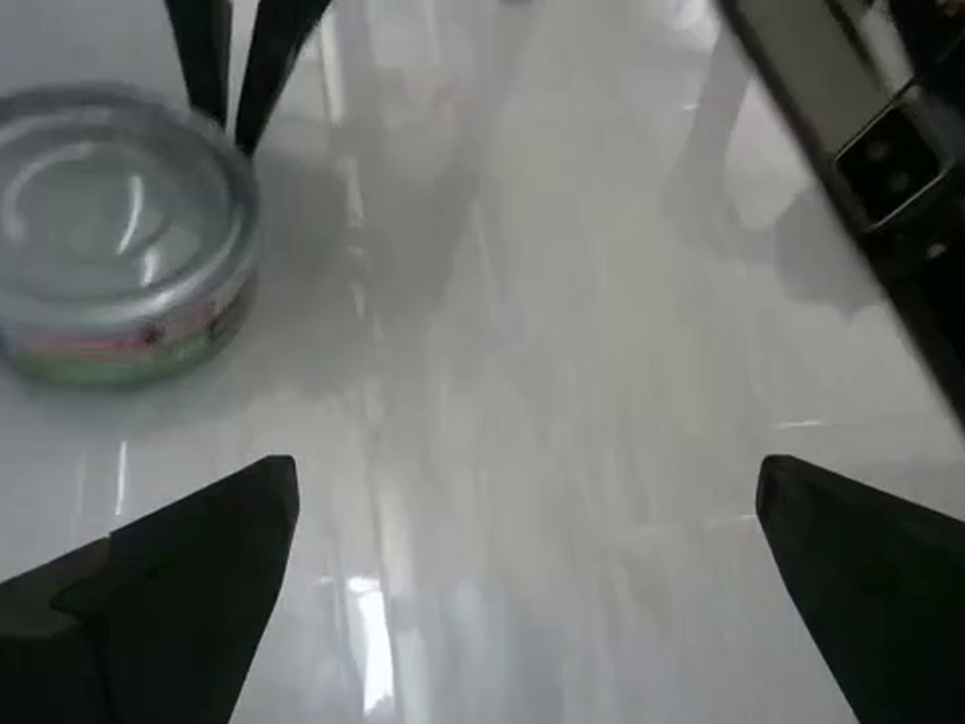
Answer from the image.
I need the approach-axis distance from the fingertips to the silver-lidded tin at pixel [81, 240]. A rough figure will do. 7 centimetres
